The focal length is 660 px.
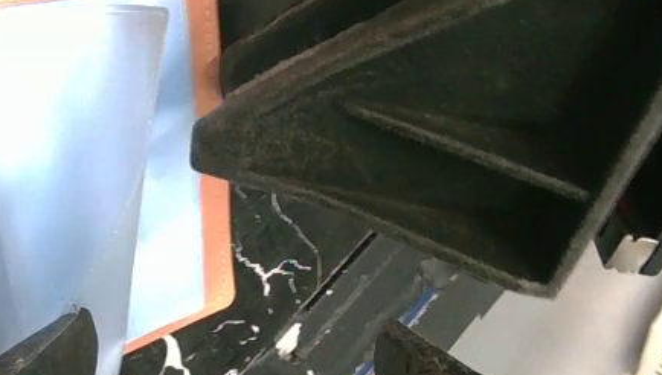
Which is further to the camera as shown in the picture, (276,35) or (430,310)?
(430,310)

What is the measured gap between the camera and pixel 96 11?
15.0cm

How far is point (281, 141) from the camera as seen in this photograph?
0.407ft

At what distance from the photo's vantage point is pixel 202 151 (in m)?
0.132

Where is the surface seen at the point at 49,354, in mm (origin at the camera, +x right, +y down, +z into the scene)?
(-49, 29, 108)

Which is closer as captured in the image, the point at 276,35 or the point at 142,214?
the point at 276,35

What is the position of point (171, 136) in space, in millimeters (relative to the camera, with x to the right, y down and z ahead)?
(-43, -14, 175)

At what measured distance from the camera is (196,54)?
174mm

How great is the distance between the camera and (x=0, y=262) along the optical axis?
0.480ft

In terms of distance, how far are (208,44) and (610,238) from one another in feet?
0.353

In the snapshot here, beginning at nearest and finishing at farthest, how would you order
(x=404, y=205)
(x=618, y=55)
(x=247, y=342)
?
(x=618, y=55), (x=404, y=205), (x=247, y=342)

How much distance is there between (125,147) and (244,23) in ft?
0.172

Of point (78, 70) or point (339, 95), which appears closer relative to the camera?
point (339, 95)

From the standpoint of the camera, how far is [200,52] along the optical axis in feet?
0.575

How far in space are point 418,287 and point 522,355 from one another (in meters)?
0.185

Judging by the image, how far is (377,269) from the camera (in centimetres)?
29.0

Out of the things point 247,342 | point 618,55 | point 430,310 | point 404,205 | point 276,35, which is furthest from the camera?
point 430,310

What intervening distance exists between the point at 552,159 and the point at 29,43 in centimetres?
10.9

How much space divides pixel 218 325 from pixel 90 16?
0.115 meters

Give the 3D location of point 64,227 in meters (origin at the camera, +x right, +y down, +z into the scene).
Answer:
(-0.066, 0.010, 0.157)

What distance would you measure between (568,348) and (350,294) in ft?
1.082

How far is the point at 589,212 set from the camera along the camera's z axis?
114mm

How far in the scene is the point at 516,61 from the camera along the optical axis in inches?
4.30
